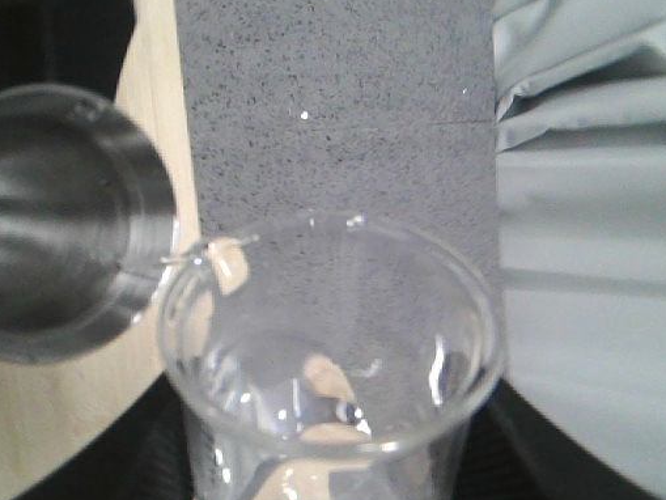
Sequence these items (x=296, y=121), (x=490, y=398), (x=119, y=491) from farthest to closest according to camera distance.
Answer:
(x=296, y=121) > (x=490, y=398) > (x=119, y=491)

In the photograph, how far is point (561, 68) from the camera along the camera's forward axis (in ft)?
1.60

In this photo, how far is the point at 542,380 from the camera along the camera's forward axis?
22.40 inches

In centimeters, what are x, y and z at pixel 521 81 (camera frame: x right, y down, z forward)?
(15.3, -13.6, 51.8)

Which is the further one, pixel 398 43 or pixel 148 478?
pixel 398 43

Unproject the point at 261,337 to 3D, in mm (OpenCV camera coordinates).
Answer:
(-16, 20, 147)

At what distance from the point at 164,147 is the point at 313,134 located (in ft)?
0.39

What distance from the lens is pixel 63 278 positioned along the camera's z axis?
0.383ft

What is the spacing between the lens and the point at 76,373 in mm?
268

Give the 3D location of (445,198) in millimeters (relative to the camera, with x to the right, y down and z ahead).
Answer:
(88, -40, 497)

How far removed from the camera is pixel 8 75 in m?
0.13

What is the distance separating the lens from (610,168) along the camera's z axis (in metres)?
0.48

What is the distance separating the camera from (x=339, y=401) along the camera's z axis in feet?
0.46

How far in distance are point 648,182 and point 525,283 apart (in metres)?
0.15

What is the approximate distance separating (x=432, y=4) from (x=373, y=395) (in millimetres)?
396

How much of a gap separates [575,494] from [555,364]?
52.6 centimetres

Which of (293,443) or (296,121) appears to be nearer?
(293,443)

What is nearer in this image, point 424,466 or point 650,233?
point 424,466

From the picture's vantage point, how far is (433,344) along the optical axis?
0.512ft

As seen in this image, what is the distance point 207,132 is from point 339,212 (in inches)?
3.97

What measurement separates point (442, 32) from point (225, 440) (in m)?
0.43

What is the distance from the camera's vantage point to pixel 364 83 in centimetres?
41.9

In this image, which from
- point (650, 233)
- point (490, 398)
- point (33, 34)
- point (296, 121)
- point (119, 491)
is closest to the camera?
point (119, 491)
